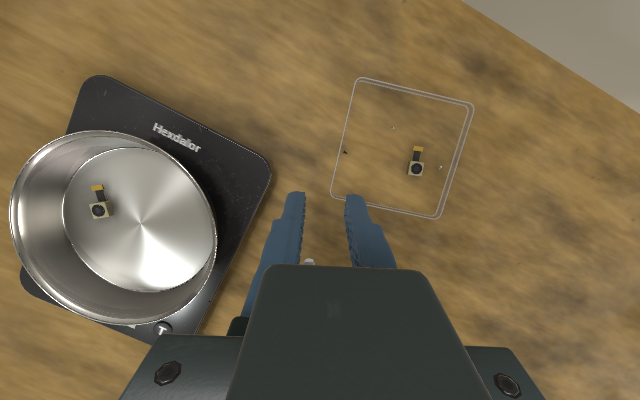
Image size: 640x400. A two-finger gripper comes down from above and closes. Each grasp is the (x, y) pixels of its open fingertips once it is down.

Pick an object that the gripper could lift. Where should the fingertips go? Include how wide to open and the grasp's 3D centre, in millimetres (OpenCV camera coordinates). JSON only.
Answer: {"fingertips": [[395, 162], [432, 173]], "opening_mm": 37, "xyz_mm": [87, -30, 244]}

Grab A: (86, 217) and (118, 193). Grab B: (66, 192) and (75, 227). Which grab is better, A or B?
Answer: A

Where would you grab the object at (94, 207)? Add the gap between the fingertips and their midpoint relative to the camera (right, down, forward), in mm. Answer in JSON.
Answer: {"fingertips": [[84, 210], [126, 206]], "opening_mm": 35, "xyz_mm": [-178, 7, 218]}

